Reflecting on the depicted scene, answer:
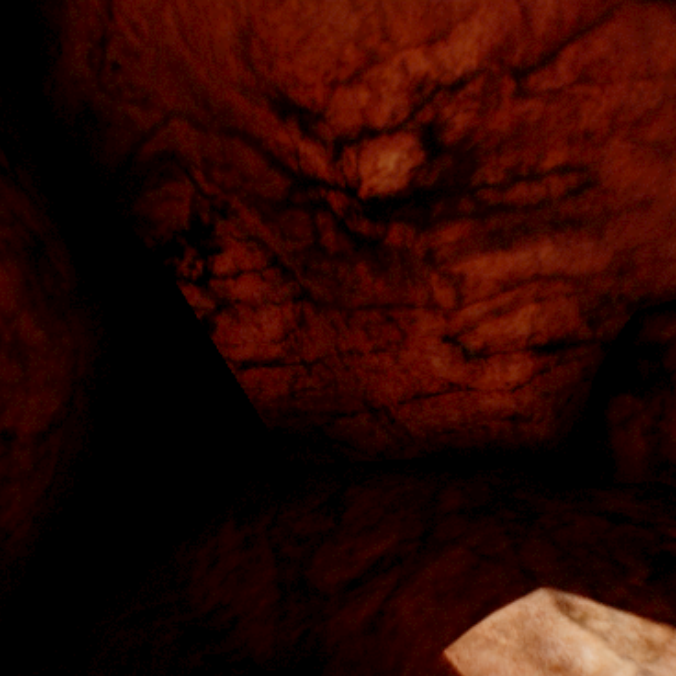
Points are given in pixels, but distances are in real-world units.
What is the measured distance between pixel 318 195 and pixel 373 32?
1474 millimetres

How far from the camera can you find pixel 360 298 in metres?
6.25

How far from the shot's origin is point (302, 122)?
538 centimetres

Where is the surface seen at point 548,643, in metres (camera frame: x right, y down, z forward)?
(1.48, 2.15, 3.74)

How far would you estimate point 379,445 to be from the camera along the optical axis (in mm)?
7053

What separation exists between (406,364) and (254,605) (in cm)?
292

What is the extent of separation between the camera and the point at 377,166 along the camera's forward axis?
523cm

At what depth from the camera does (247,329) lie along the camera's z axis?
7.00 metres

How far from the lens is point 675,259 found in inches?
227

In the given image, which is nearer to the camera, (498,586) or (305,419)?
(498,586)

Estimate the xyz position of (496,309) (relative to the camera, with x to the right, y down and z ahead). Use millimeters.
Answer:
(1526, -250, 5529)

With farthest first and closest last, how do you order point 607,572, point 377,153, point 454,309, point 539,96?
point 454,309 > point 377,153 > point 539,96 > point 607,572

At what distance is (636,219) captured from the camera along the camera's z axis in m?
5.39

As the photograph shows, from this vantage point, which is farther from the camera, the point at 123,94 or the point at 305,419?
the point at 305,419

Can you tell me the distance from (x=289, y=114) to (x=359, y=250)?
131 centimetres

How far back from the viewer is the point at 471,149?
499 centimetres

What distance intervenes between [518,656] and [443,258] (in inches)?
134

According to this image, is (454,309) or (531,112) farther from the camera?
(454,309)

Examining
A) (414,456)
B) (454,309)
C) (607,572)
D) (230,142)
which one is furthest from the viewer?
(414,456)

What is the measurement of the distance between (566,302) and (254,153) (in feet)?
10.8

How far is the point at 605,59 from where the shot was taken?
4.68m

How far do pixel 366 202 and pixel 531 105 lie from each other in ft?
5.17

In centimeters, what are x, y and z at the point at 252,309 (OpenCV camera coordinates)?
(-92, -27, 685)
